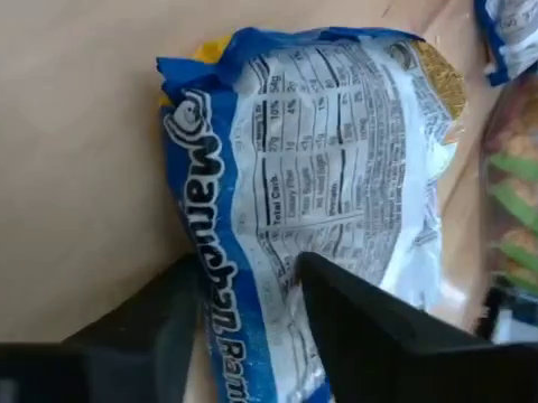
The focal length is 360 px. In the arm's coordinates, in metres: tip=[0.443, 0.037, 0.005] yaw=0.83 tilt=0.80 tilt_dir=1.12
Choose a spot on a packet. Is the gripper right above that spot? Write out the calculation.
Packet: pixel (309, 113)
Spot straight below the gripper: (253, 265)
Error right in the image ≈ 0.002 m
Error up in the image ≈ 0.044 m
Image right, in the arm's axes = (cos(yaw), sin(yaw)) = (cos(0.83), sin(0.83)) = (0.675, 0.738)
Image up, in the arm's axes = (-sin(yaw), cos(yaw)) = (-0.738, 0.675)
Move = error right * image right + error up * image up = 0.002 * (0.675, 0.738) + 0.044 * (-0.738, 0.675) = (-0.031, 0.031) m
Target = tip + move = (0.443, 0.037) + (-0.031, 0.031) = (0.412, 0.068) m
Distance to move = sqrt((-0.031)^2 + 0.031^2) = 0.044 m
Lined up (within 0.02 m)? 0.044 >= 0.02, so no
